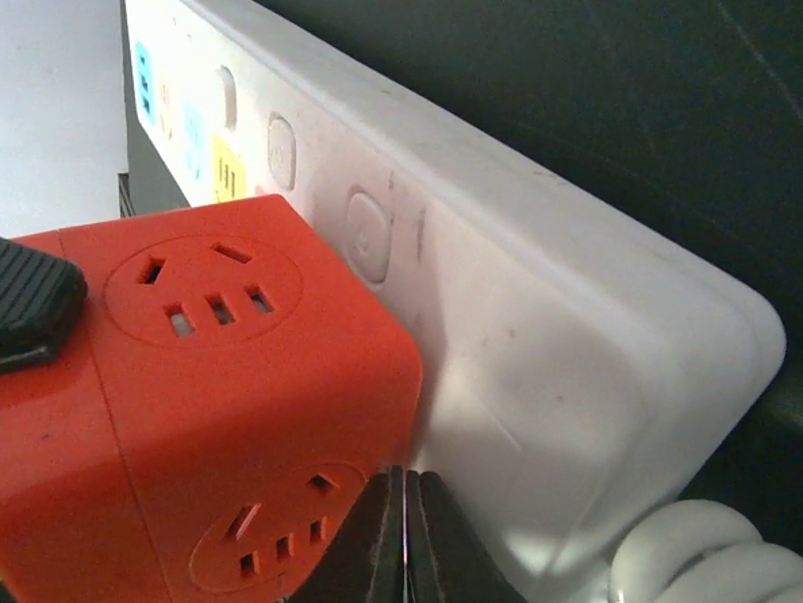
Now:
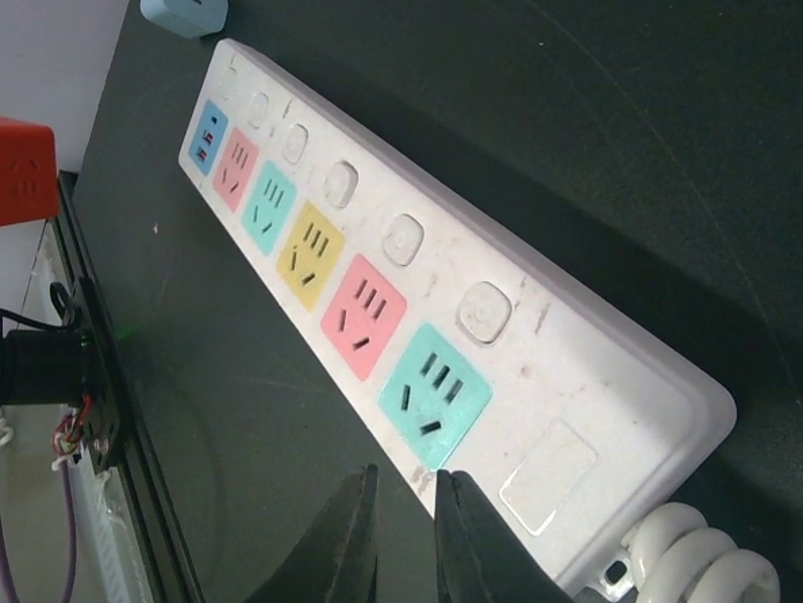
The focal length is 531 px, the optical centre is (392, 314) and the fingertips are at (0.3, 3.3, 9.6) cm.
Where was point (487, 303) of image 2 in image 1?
[365, 224]
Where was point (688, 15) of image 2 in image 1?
out of view
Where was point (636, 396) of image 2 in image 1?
[553, 348]
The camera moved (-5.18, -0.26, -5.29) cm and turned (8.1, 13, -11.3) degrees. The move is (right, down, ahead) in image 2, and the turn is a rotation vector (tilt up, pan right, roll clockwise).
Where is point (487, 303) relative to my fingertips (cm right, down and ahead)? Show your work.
In image 1: (365, 224)
Lens distortion: small
Without the rotation = (365, 224) rotated by (-8.1, -13, 11.3) degrees = (254, 282)
Disparity in x = 254 - 487 = -233 px
Pixels from centre = 254 - 392 = -138 px
Depth = (focal length * move right - pixels from centre * move ahead) / disparity = (531 * (-5.18) - (-138) * (-5.29)) / (-233) = (-2750.58 - 730.02) / (-233) = -3480.6 / (-233) = 14.9 cm
Right of the camera = (x - centre x) * depth / focal length = (487 - 392) * 14.9 / 531 = 2.7 cm
Down from the camera = (y - centre y) * depth / focal length = (303 - 314) * 14.9 / 531 = -0.3 cm
From the fingertips = (right, down, depth) - fingertips = (2.7, -0.3, 14.9) - (0.3, 3.3, 9.6) = (2.4, -3.6, 5.3) cm
Between the fingers? no
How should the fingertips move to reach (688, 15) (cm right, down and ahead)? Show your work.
In image 1: out of view, so can't triangulate
Depth: about 14.6 cm
Right of the camera: about 8.3 cm
Down from the camera: about -8.3 cm
From the fingertips = (right, down, depth) - fingertips = (8.3, -8.3, 14.6) - (0.3, 3.3, 9.6) = (8.0, -11.6, 5.0) cm
Between the fingers? no
